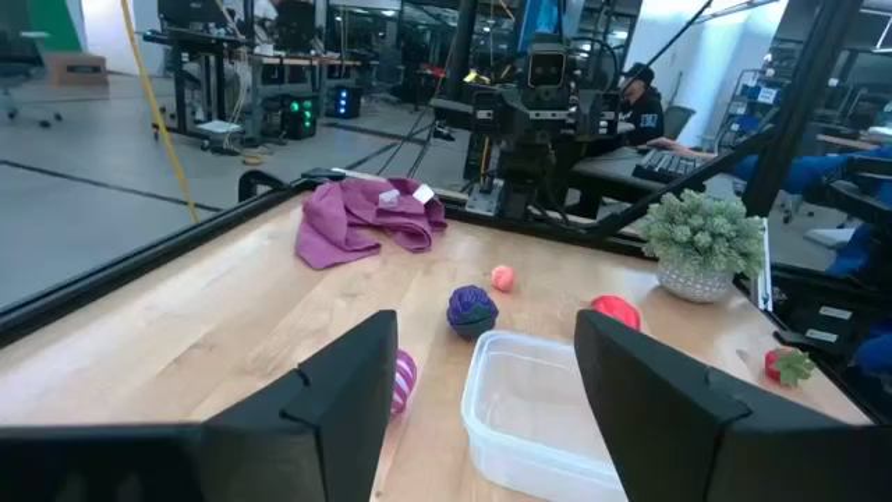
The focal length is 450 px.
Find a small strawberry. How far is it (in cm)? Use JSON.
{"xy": [788, 364], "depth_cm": 45.2}
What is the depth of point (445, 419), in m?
0.338
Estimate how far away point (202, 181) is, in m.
2.814
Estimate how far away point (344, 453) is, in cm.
6.9
